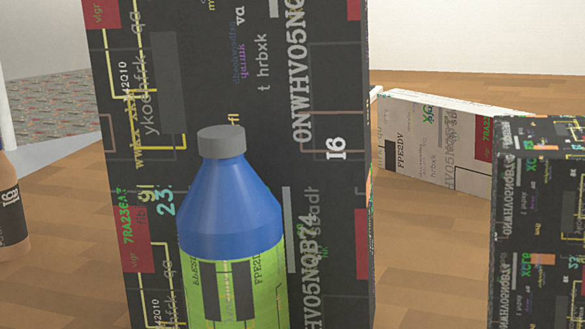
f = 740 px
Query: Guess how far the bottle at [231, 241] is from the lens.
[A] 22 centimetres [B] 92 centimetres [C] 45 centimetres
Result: C
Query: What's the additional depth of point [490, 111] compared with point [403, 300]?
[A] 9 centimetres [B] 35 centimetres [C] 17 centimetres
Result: C
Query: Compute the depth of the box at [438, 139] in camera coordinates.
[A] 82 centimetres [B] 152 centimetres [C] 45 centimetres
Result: A
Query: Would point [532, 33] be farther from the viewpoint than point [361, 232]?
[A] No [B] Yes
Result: B
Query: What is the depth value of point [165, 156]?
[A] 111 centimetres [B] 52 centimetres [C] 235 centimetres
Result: B
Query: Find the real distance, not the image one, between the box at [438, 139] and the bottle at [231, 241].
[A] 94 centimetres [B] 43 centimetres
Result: B
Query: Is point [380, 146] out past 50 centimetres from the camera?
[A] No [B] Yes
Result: B
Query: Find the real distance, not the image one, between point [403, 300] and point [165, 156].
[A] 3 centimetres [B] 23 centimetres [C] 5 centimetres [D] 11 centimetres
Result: B
